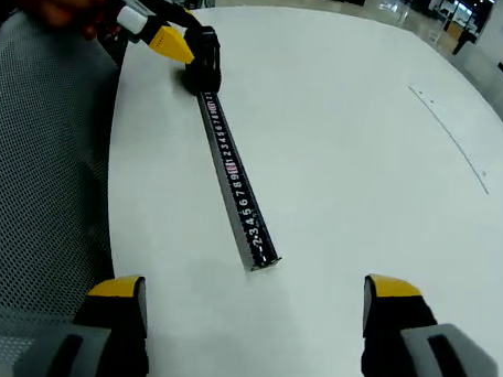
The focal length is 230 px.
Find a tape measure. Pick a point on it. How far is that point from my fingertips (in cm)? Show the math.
Where the fingertips would meet: pixel (263, 277), depth ≈ 12.5 cm
Tape measure: pixel (248, 227), depth ≈ 20.1 cm
Ahead = object depth - fingertip depth = 20.1 - 12.5 = 7.6 cm
Right of the fingertips ≈ -1.1 cm
Down from the fingertips ≈ -1.1 cm
Total distance = sqrt(ahead^2 + right^2 + down^2) = sqrt(7.6^2 + (-1.1)^2 + (-1.1)^2) = 7.8 cm
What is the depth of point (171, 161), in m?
0.245
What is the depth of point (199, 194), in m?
0.227
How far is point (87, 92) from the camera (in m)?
0.257
